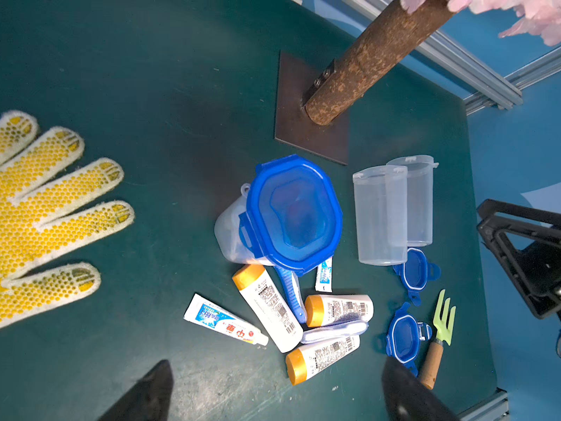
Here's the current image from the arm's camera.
camera-to-surface at (52,182) distance (mm): 225
camera-to-surface at (363,39) distance (mm): 282
camera-to-surface at (157,132) distance (mm): 280
camera-to-surface at (444,44) distance (mm): 487
camera-to-surface at (506,185) distance (mm): 588
camera-to-surface at (454,31) distance (mm): 501
